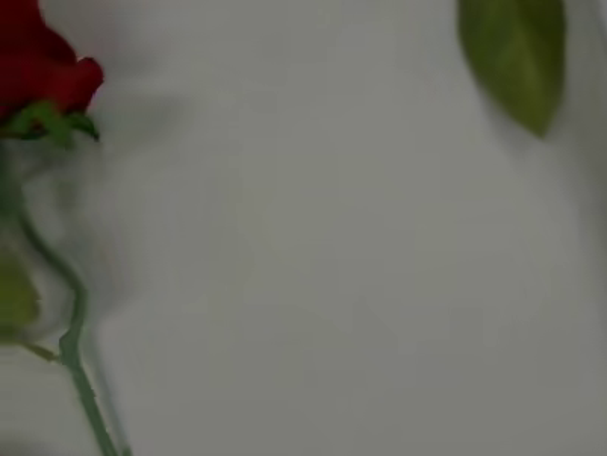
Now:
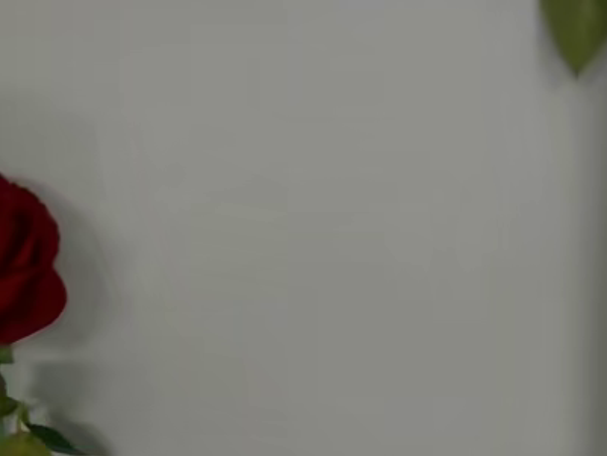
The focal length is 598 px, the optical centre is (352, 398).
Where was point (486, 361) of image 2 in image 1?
[548, 455]
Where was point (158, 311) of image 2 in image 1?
out of view
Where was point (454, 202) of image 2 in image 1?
[457, 302]
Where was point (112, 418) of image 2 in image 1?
out of view
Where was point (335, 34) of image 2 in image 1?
[275, 176]
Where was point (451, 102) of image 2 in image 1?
[420, 204]
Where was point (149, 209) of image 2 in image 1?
[124, 422]
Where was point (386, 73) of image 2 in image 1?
[342, 198]
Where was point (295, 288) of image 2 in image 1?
[314, 451]
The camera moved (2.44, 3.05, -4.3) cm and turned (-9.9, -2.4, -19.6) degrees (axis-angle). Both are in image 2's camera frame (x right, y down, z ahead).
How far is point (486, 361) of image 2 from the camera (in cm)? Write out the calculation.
In image 1: (548, 455)
Lens distortion: small
Corrected for the turn = (548, 455) rotated by (9.9, 2.4, 19.6) degrees = (560, 420)
Parallax in x = 560 - 486 = 74 px
Pixels from centre = 560 - 352 = 208 px
Depth = (focal length × move right - pixels from centre × move ahead) / parallax = (598 × 2.44 - 208 × (-4.3)) / 74 = (1459.12 - (-894.4)) / 74 = 2353.52 / 74 = 31.8 cm
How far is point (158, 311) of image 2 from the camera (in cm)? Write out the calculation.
In image 1: out of view, so can't triangulate
Depth ≈ 32.8 cm
